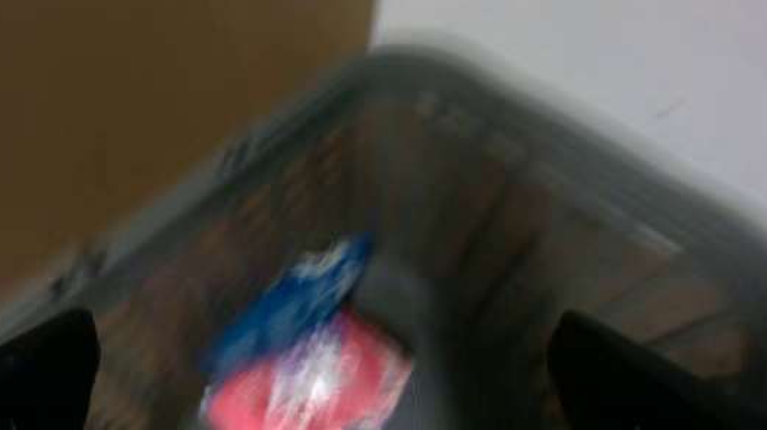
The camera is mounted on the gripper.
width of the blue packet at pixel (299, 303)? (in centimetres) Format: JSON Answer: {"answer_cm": 5.2}
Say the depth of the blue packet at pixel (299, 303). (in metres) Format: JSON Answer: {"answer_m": 0.398}
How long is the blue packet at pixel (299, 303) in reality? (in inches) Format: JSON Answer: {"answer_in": 7.6}
